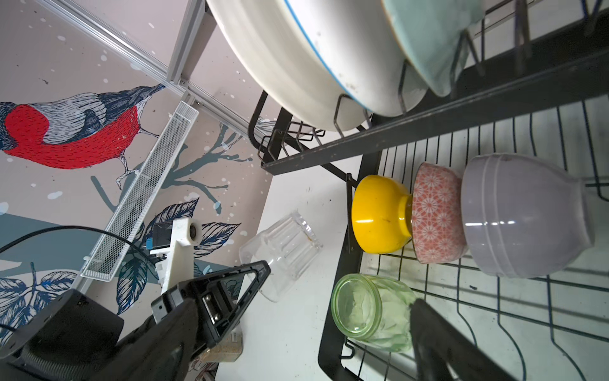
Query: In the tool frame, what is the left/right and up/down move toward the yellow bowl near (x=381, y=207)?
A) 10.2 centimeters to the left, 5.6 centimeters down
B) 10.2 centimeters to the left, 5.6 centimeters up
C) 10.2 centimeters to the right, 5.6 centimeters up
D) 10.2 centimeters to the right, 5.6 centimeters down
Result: D
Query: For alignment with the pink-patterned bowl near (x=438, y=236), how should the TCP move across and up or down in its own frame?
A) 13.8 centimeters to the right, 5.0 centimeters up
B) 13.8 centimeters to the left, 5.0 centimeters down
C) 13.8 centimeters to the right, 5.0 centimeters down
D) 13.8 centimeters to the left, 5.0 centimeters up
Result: C
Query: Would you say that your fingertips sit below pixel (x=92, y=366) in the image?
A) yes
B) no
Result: B
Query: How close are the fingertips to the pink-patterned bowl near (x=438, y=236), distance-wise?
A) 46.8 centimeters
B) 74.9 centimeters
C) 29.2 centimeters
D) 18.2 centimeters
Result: D
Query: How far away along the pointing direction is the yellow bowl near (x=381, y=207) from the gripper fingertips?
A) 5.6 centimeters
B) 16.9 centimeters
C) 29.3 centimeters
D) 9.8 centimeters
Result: B
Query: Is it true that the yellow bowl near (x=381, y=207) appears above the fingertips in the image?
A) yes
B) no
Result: A
